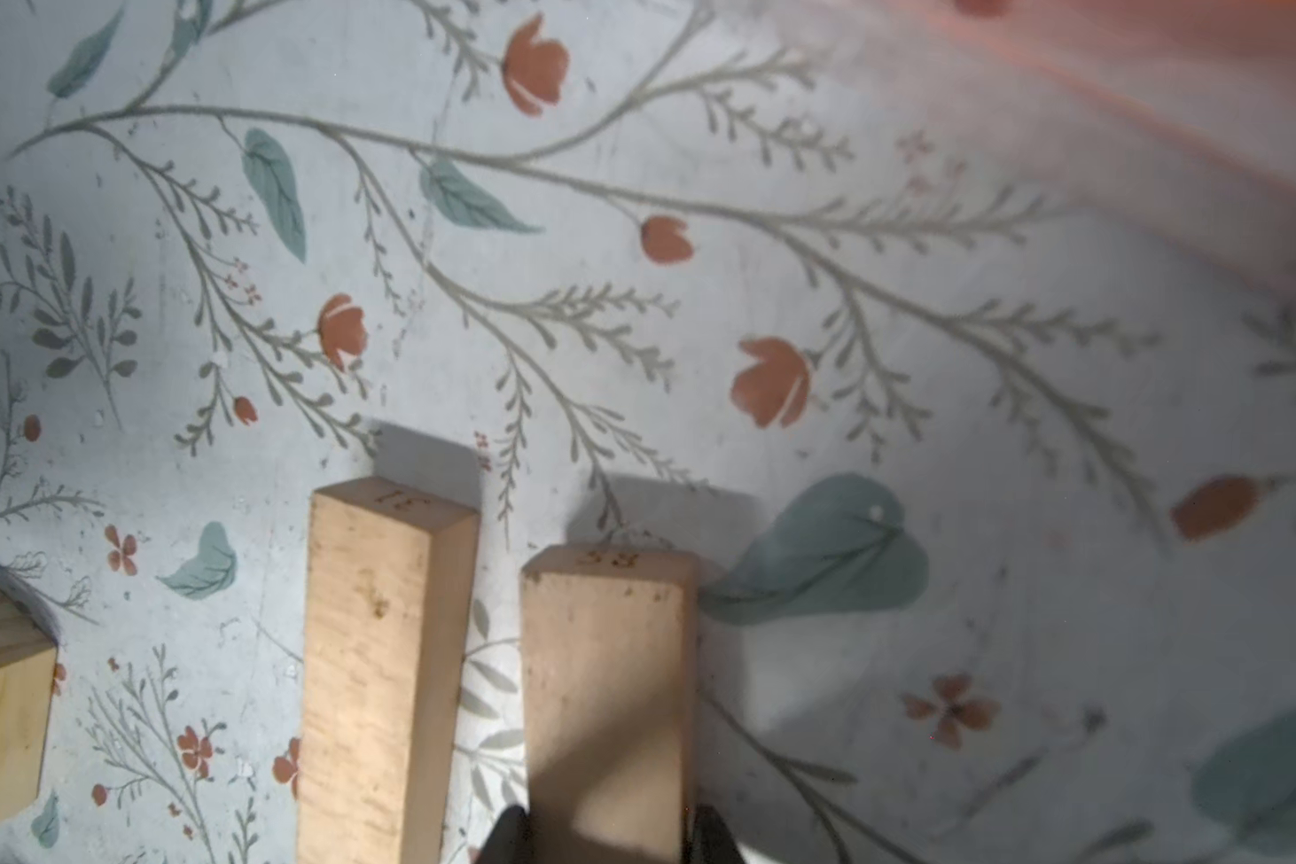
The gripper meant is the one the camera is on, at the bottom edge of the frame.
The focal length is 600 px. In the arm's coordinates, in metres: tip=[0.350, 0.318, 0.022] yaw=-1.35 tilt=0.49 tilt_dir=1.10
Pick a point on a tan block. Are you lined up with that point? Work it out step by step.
Tan block: at (610, 700)
Going straight down, the gripper lands at: (607, 839)
Offset right in the picture ≈ 0.003 m
Offset up in the picture ≈ 0.025 m
Picture right, in the arm's axes = (cos(yaw), sin(yaw)) = (cos(-1.35), sin(-1.35)) = (0.219, -0.976)
Picture up, in the arm's axes = (-sin(yaw), cos(yaw)) = (0.976, 0.219)
Move = offset right × picture right + offset up × picture up = 0.003 × (0.219, -0.976) + 0.025 × (0.976, 0.219) = (0.025, 0.003) m
Goal = tip + move = (0.350, 0.318) + (0.025, 0.003) = (0.375, 0.321) m
Length of the move = √(0.025² + 0.003²) = 0.025 m
Lined up (within 0.02 m)? 0.025 ≥ 0.02, so no
